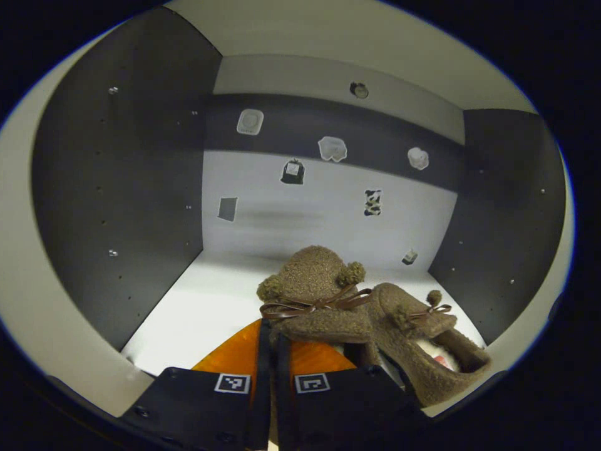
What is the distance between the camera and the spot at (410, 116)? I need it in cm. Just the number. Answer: 26.3
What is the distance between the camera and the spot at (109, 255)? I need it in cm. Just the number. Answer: 11.3
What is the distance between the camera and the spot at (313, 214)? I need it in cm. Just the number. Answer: 34.4
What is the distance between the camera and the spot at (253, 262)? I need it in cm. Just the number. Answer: 36.1
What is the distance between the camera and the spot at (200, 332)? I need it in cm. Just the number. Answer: 17.9
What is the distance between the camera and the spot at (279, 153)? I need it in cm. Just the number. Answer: 29.6
